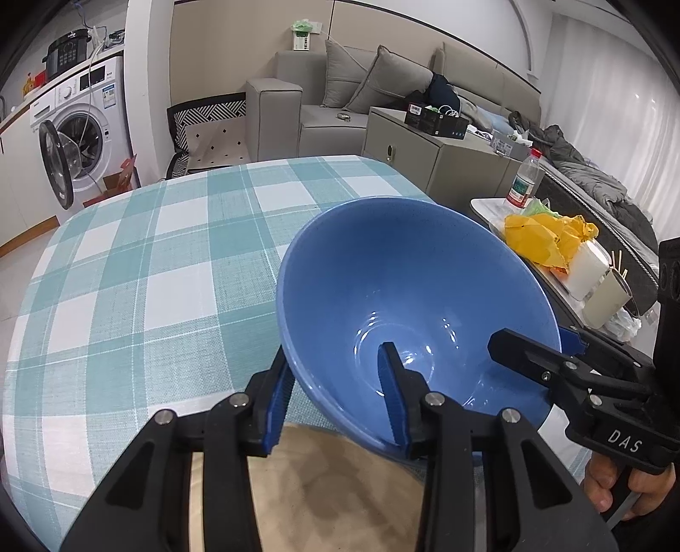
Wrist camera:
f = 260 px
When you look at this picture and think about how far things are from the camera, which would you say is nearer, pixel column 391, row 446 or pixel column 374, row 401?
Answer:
Pixel column 391, row 446
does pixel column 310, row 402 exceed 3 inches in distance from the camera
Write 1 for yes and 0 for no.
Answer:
1
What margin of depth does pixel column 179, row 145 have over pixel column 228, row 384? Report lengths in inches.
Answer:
46.3 inches
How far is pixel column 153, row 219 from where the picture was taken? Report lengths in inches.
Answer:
11.6 inches
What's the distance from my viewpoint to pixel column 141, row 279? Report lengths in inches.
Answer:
8.9 inches
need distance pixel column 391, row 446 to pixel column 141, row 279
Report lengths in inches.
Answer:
11.1 inches
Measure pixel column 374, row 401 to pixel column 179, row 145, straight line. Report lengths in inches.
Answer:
75.5 inches
